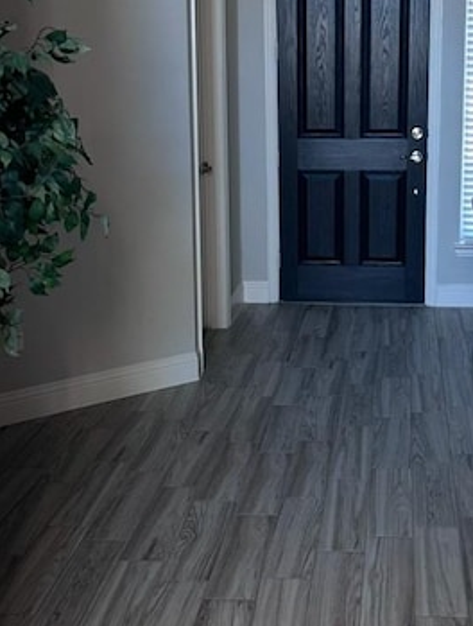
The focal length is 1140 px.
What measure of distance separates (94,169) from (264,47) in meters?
1.81

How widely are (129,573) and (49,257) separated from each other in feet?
3.00

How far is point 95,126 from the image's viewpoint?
177 inches

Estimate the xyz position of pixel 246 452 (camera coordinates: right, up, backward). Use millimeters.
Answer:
(38, -495, -4073)

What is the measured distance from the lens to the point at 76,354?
4.61 metres

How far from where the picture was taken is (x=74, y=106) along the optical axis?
4.40 metres

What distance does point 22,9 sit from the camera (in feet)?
13.9

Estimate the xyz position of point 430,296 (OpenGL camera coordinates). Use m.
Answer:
(1.06, 0.09, -6.16)

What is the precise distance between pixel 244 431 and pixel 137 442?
16.0 inches

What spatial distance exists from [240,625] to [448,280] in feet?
11.7

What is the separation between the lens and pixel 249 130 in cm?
611

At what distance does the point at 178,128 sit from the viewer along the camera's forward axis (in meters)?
4.71

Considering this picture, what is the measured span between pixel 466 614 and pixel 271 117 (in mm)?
3694

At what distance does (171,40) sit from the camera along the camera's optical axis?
460 centimetres

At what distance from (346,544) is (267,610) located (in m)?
0.44

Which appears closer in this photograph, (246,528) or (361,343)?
(246,528)

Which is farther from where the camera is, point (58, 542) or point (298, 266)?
point (298, 266)

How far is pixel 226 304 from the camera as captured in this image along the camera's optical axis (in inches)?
229

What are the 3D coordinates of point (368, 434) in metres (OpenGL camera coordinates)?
(0.49, -0.45, -4.22)

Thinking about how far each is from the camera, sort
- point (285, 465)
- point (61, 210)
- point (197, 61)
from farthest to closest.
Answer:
point (197, 61), point (285, 465), point (61, 210)

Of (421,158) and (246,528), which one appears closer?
(246,528)

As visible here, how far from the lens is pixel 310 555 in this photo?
3243 millimetres

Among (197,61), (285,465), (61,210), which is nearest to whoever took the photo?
(61,210)
